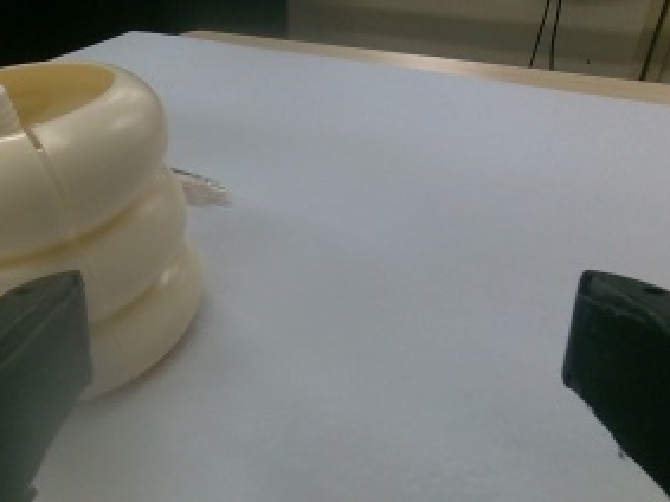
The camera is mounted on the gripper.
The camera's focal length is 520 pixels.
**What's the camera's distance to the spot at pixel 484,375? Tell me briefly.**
Maybe 187 mm.

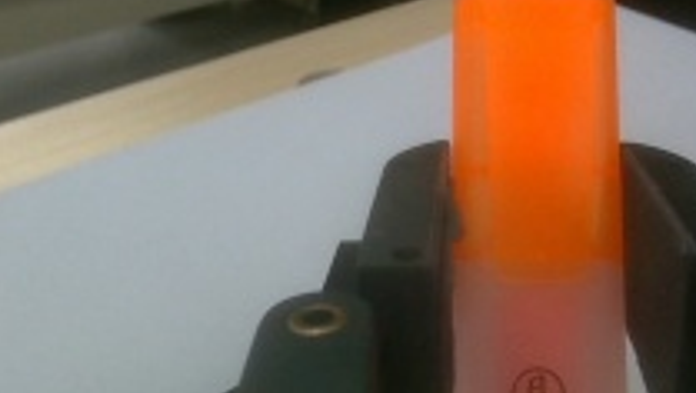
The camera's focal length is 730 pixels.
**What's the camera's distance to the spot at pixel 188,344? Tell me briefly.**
Maybe 283 mm.

